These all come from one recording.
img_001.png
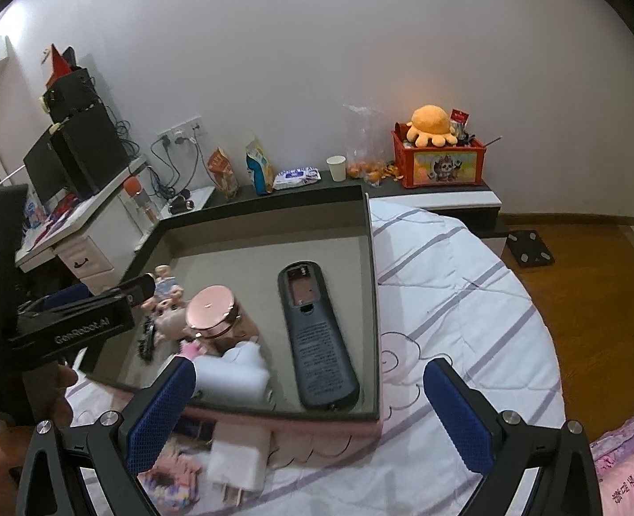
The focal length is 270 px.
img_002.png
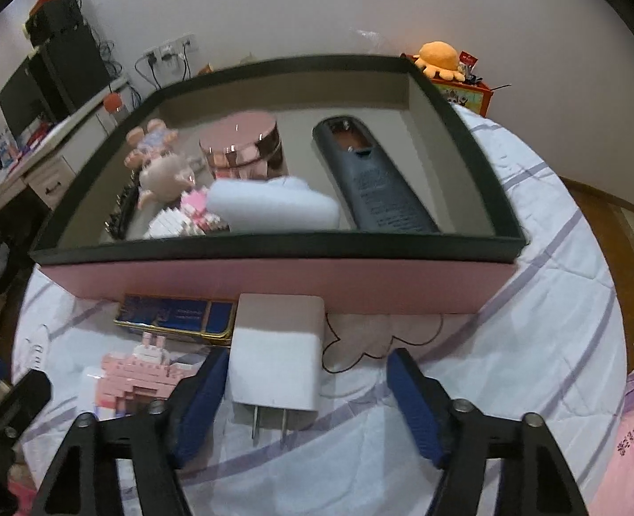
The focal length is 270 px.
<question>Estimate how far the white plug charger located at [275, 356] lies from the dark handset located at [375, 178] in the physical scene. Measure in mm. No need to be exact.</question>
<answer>117</answer>
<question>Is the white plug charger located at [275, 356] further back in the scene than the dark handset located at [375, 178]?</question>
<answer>no</answer>
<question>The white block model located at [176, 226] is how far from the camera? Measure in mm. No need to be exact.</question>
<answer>135</answer>
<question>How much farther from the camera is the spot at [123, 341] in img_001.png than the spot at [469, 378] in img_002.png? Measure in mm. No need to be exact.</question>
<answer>141</answer>
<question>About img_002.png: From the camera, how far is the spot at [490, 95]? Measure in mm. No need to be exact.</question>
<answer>696</answer>
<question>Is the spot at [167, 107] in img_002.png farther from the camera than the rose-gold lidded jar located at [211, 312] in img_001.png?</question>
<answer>yes</answer>
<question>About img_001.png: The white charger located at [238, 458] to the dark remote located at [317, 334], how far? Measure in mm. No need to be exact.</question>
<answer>116</answer>
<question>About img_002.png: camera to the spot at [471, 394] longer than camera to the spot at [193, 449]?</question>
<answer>yes</answer>
